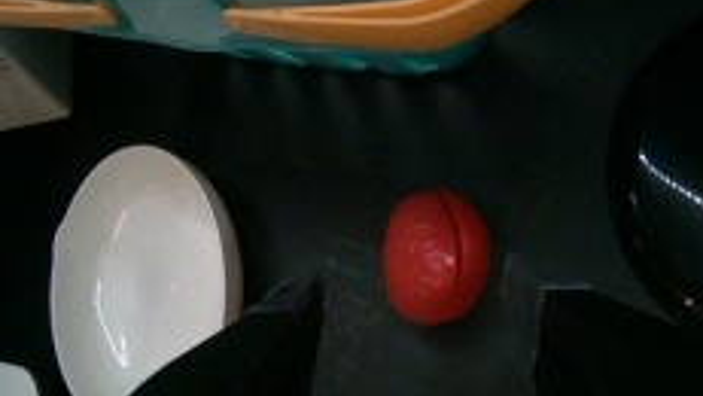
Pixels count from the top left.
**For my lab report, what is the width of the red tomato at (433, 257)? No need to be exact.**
roughly 0.04 m

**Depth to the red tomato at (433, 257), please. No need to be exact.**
roughly 0.19 m

